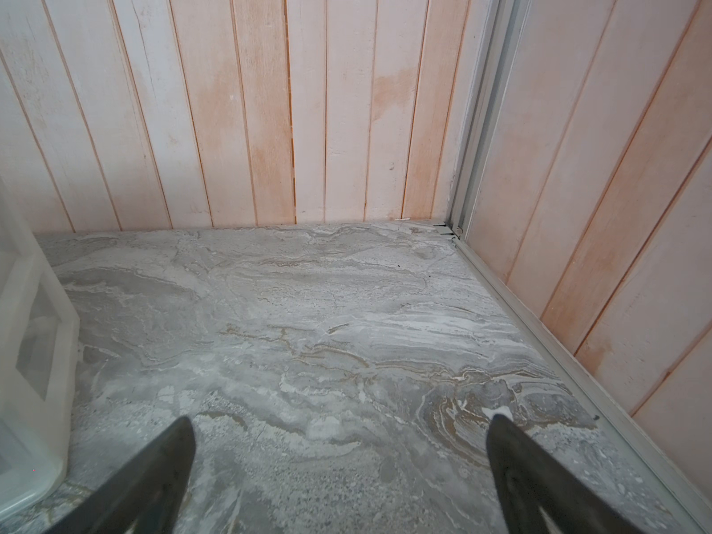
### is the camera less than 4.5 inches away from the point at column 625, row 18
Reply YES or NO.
NO

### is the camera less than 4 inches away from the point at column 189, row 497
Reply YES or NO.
NO

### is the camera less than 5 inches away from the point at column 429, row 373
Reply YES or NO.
NO

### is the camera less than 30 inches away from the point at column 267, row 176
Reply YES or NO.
YES

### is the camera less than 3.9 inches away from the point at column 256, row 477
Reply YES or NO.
NO

